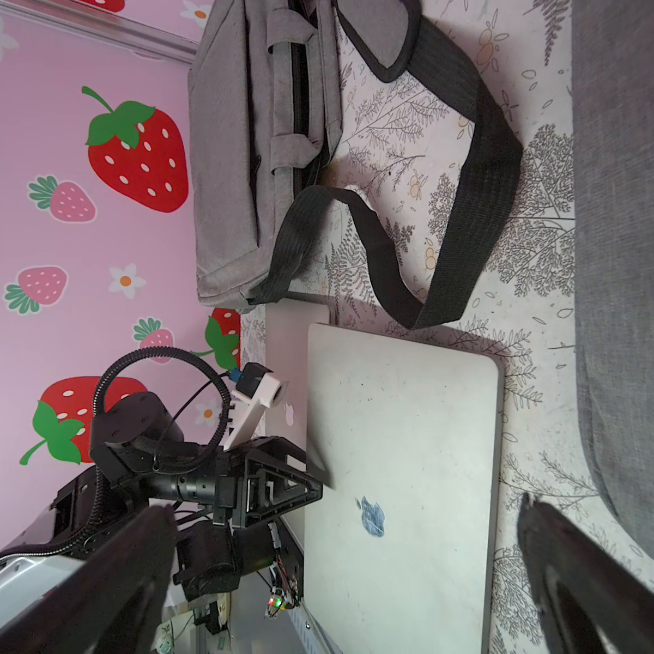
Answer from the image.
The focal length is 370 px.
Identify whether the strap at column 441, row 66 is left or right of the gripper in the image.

Right

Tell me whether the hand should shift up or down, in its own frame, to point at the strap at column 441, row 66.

Up

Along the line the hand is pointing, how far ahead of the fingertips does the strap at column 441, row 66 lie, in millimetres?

253 mm

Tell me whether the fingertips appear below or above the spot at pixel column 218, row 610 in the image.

Above

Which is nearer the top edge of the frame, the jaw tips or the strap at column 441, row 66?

The strap at column 441, row 66

